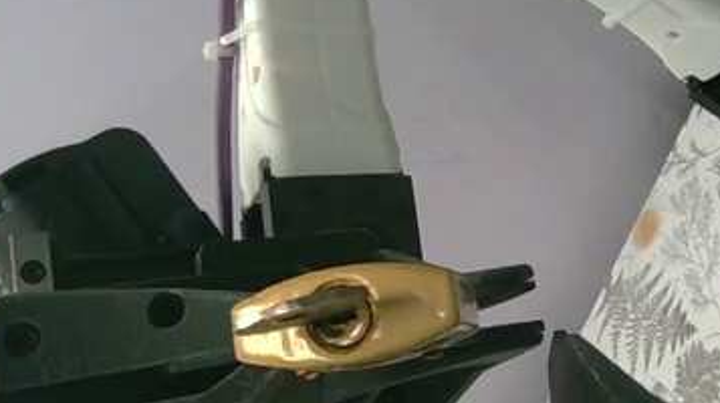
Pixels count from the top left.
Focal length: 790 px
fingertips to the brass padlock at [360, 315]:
2.0 in
